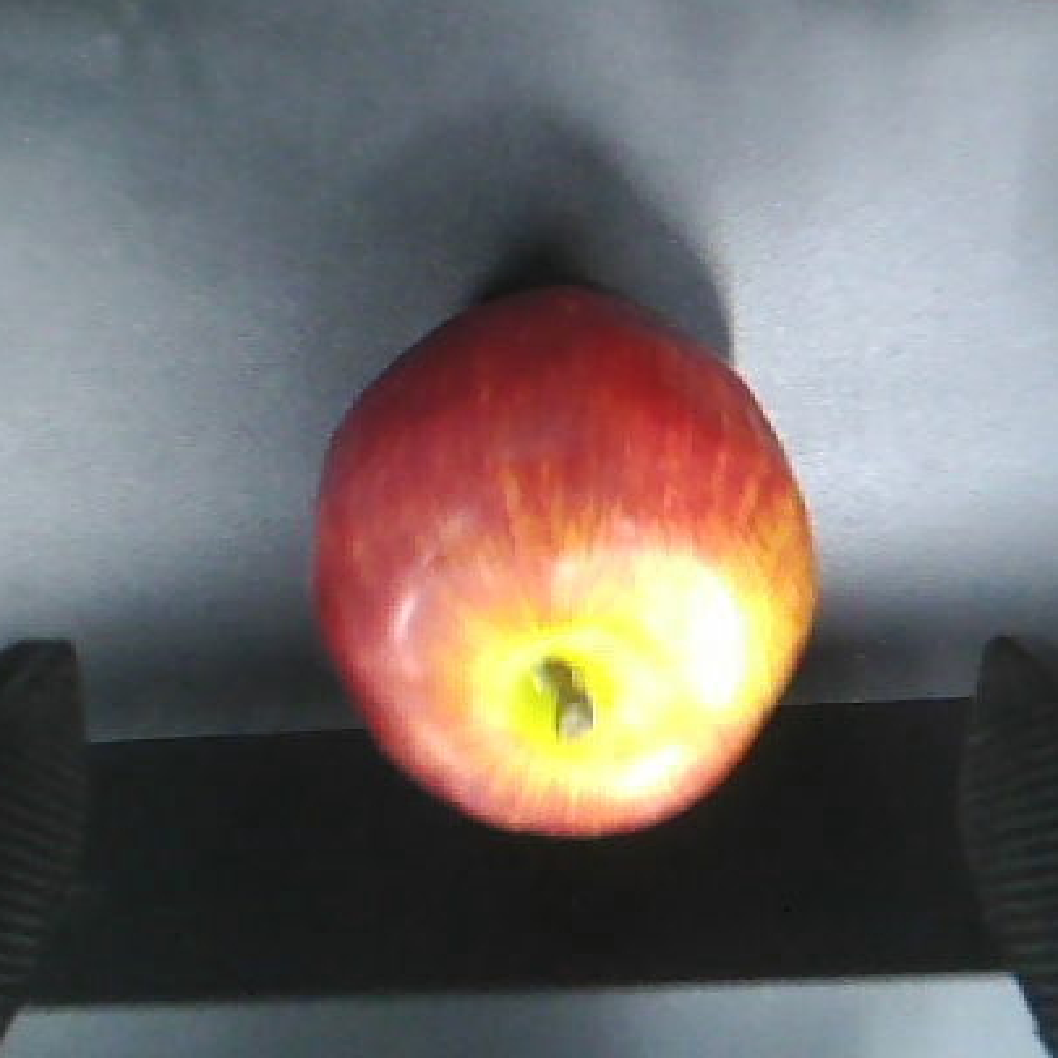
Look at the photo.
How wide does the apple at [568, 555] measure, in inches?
That'd be about 2.6 in.
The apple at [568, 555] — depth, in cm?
Its depth is about 16.1 cm.
